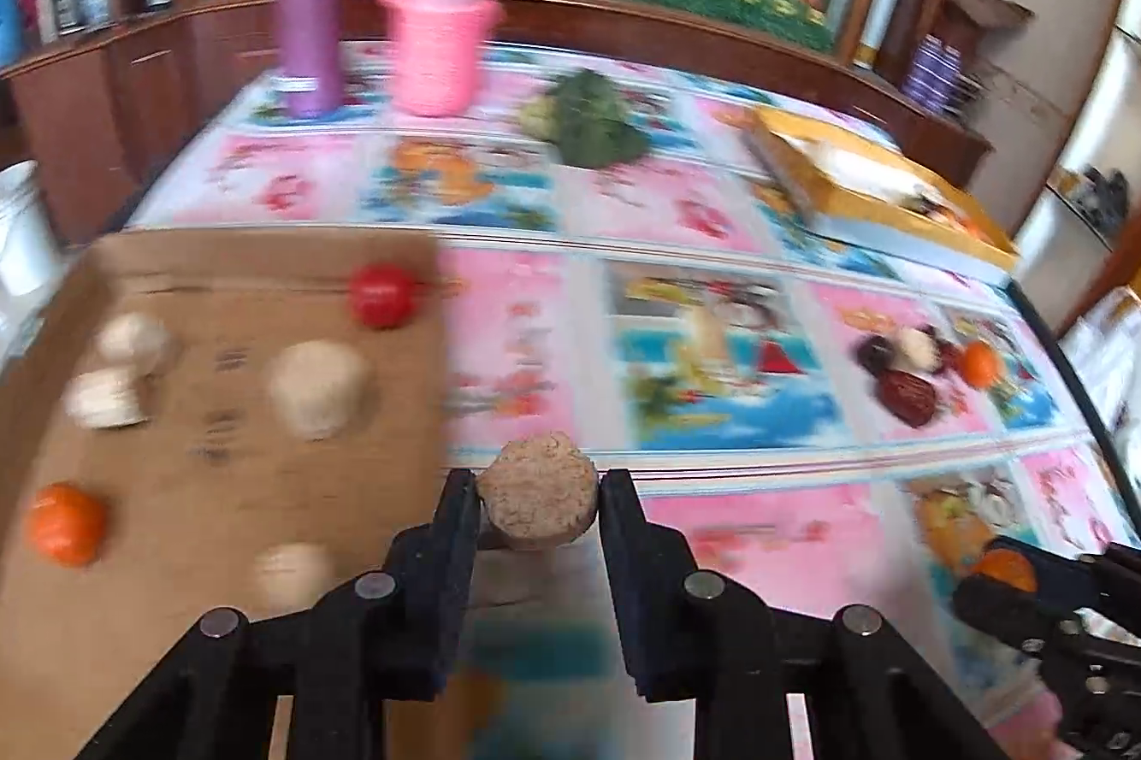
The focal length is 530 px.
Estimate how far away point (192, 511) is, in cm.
16.3
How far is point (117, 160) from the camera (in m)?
1.032
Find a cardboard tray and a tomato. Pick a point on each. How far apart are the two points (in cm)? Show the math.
Cardboard tray: pixel (839, 212), depth ≈ 35.0 cm
Tomato: pixel (382, 290), depth ≈ 22.9 cm
Difference across the image ≈ 31.2 cm
Depth difference = 35.0 − 22.9 = 12.1 cm
Distance = √(difference across the image² + depth difference²) = √(31.2² + 12.1²) = 33.5 cm
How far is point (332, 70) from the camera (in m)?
0.388
